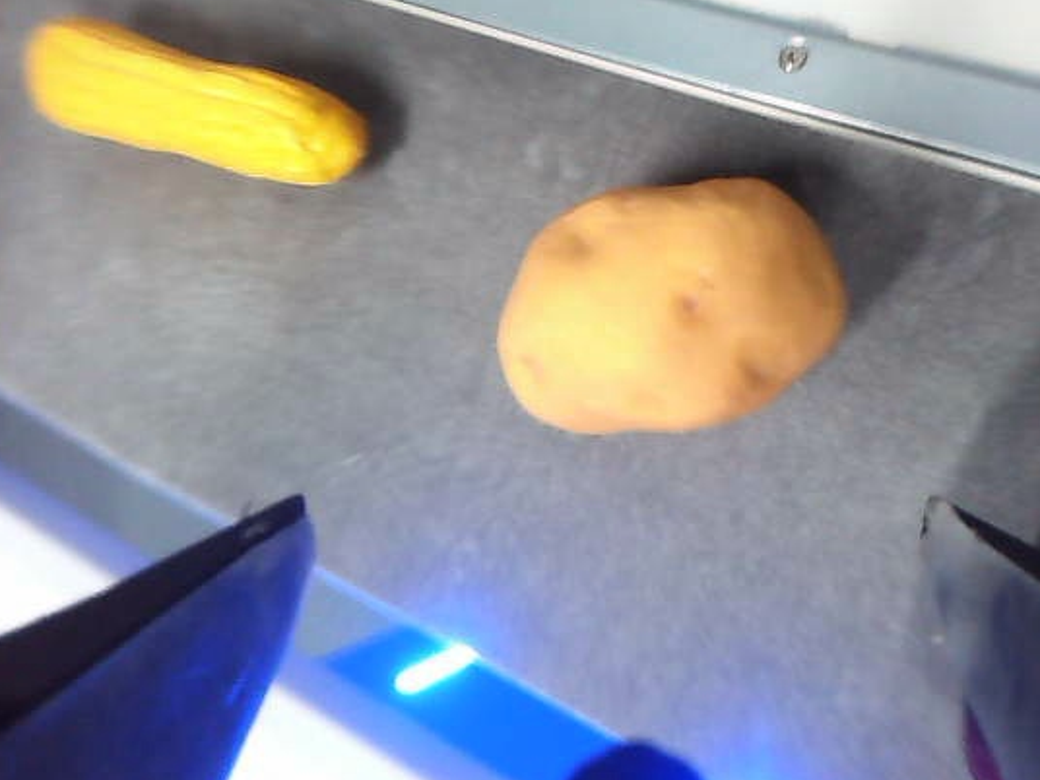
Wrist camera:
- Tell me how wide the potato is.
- Somewhere near 6 cm.
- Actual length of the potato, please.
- It's about 9 cm long.
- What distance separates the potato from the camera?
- I'd say 20 cm.
